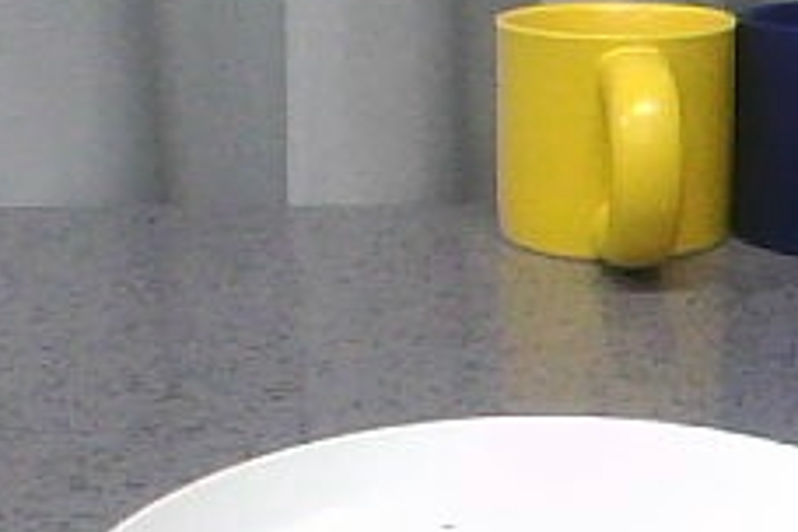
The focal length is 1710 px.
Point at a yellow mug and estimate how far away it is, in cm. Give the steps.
Pixel: (614, 92)
Endpoints: (498, 136), (729, 136)
Apparent size = 729 - 498 = 231 px
True size ~ 8.3 cm
Depth = focal length * true size / apparent size = 1710 * 8.3 / 231 = 61.4 cm
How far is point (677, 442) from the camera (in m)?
0.40
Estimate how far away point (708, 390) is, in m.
0.48
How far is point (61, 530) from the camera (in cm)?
40.0
